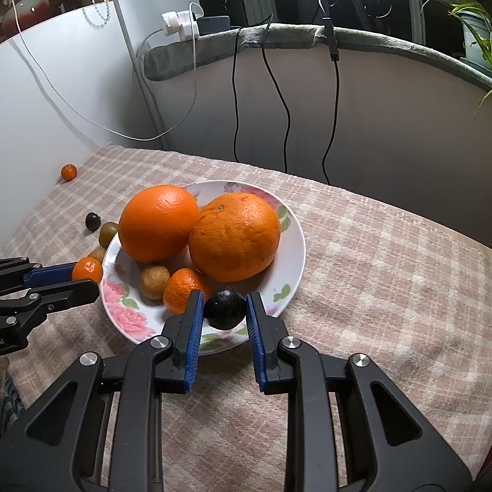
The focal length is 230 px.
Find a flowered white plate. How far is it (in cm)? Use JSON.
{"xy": [139, 318], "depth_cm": 16.6}
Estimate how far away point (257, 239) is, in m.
0.153
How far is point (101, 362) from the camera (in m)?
0.066
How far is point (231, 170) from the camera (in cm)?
31.5
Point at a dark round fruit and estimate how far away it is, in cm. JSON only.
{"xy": [225, 306], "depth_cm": 11.7}
